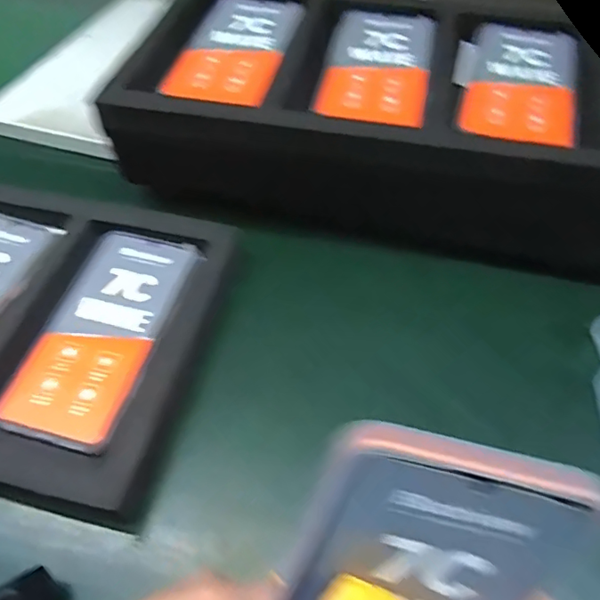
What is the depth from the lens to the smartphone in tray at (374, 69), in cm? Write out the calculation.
Edges: (381, 13), (367, 122)
True size across the view: about 8.7 cm
Size in the image = sqrt((381 - 367)^2 + (122 - 13)^2) = 110 px
Focal length: about 530 px
Depth = focal length * true size / size in the image = 530 * 8.7 / 110 = 41.9 cm
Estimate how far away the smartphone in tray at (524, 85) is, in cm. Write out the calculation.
Edges: (517, 28), (517, 142)
True size across the view: about 8.8 cm
Size in the image = 142 - 28 = 114 px
Depth = focal length * true size / size in the image = 530 * 8.8 / 114 = 40.9 cm
